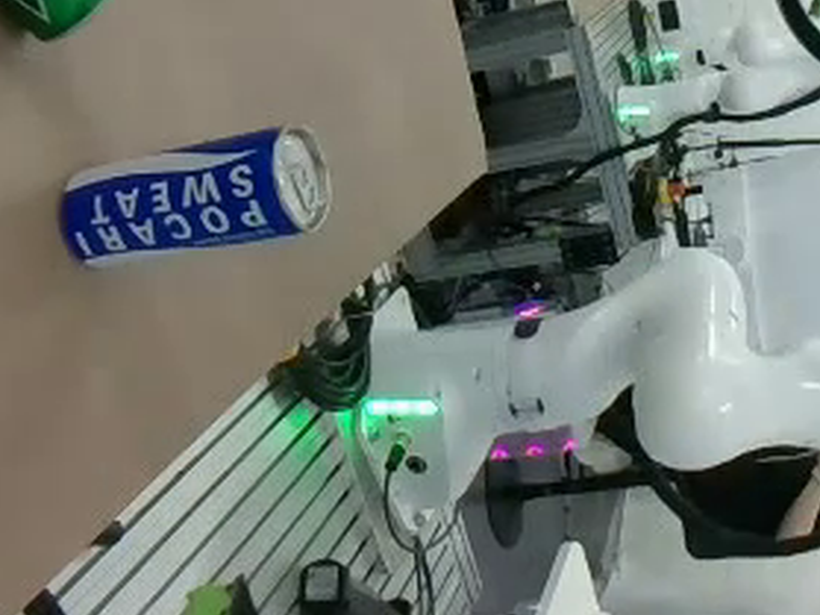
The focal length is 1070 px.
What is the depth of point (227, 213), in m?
0.535
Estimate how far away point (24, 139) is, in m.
0.551
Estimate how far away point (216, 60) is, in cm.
80.8
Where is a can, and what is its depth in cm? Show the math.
Position in the image: (257, 183)
Edges: (186, 149), (201, 245)
Apparent span = √((201 - 186)² + (245 - 149)²) = 97 px
Physical span ≈ 5.1 cm
Distance = focal length · physical span / apparent span = 1070 · 5.1 / 97 = 56.3 cm
